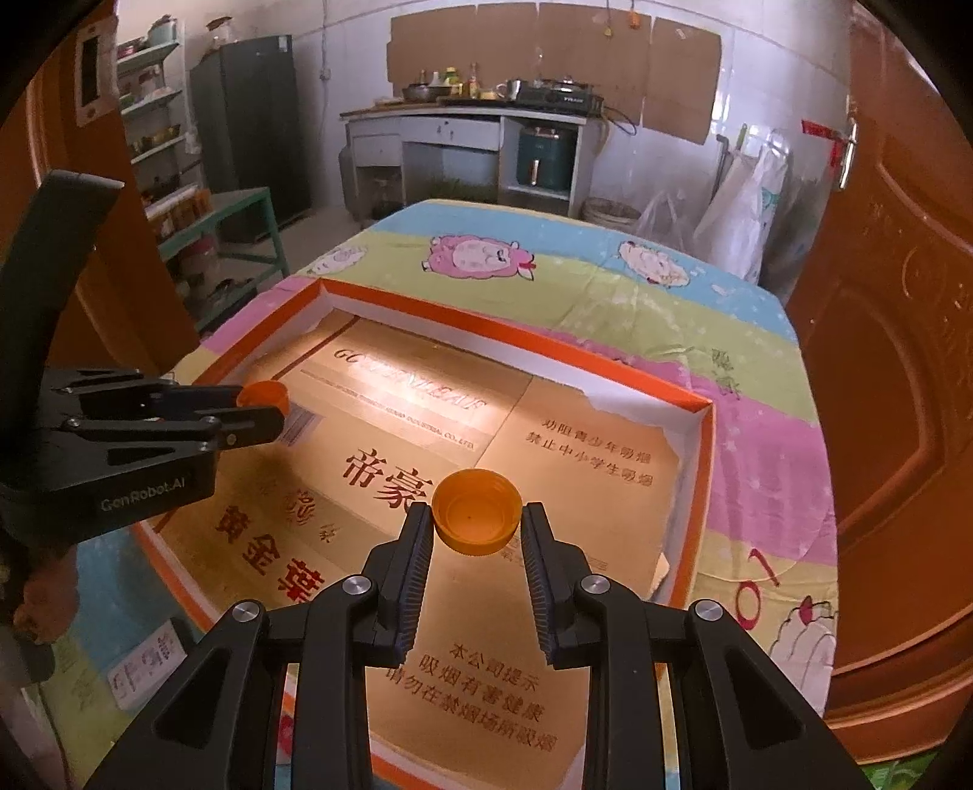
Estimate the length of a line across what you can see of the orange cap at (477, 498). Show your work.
Actual size: about 2.9 cm
Endpoints: (477, 468), (477, 555)
Size in pixels = 555 - 468 = 87 px
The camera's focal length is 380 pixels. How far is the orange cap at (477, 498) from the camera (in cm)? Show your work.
Distance = focal length * actual size / size in pixels = 380 * 2.9 / 87 = 12.7 cm
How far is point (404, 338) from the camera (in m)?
0.26
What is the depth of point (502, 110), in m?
1.11
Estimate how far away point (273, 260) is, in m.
1.40
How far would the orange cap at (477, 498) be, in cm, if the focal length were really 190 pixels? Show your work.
Distance = focal length * actual size / size in pixels = 190 * 2.9 / 87 = 6.3 cm
